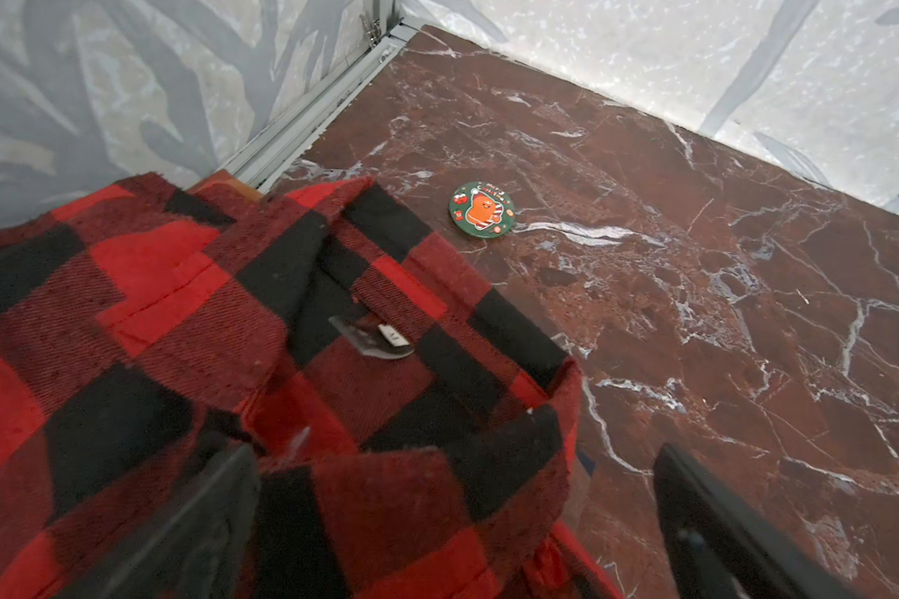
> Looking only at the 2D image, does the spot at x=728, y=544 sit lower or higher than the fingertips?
lower
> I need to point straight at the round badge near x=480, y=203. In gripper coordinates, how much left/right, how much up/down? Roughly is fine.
21 millimetres to the right, 23 millimetres down
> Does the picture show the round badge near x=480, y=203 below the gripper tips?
no
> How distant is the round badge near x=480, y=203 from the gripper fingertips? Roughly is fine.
218 millimetres
